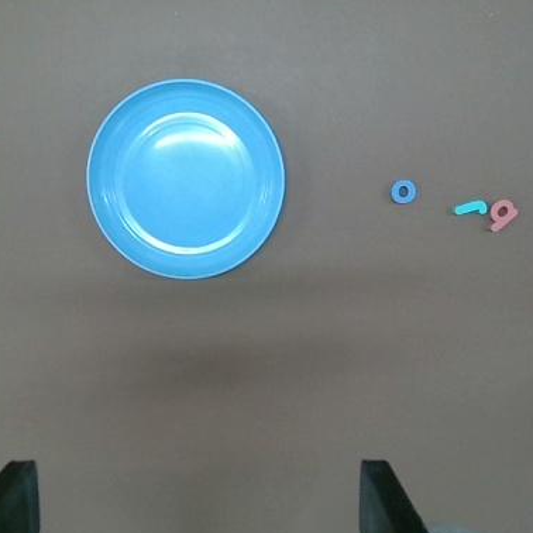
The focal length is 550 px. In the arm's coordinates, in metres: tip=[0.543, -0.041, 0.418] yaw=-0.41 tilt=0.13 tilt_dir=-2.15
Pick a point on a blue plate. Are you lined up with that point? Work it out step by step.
Blue plate: at (185, 168)
Where the gripper would land: (234, 239)
Gap right in the image ~ -0.049 m
Gap up in the image ~ 0.073 m
Image right, in the arm's axes = (cos(yaw), sin(yaw)) = (cos(-0.41), sin(-0.41)) = (0.917, -0.399)
Image up, in the arm's axes = (-sin(yaw), cos(yaw)) = (0.399, 0.917)
Move = gap right * image right + gap up * image up = -0.049 * (0.917, -0.399) + 0.073 * (0.399, 0.917) = (-0.016, 0.086) m
Goal = tip + move = (0.543, -0.041) + (-0.016, 0.086) = (0.527, 0.045) m
Distance to move = sqrt((-0.016)**2 + 0.086**2) = 0.087 m
Lined up (within 0.02 m)? 0.087 >= 0.02, so no
